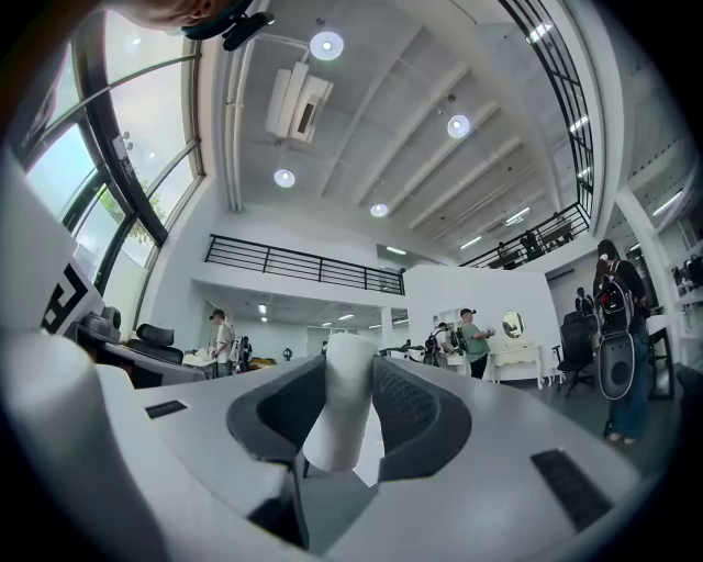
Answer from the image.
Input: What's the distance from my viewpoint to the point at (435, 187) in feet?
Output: 17.0 ft from the camera.
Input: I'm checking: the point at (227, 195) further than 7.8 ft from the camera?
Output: yes
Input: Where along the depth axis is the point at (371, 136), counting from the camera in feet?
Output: 12.4 ft or so.
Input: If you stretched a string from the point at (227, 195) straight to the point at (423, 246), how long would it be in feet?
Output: Roughly 25.0 ft.
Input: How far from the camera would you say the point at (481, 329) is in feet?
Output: Roughly 10.0 ft.
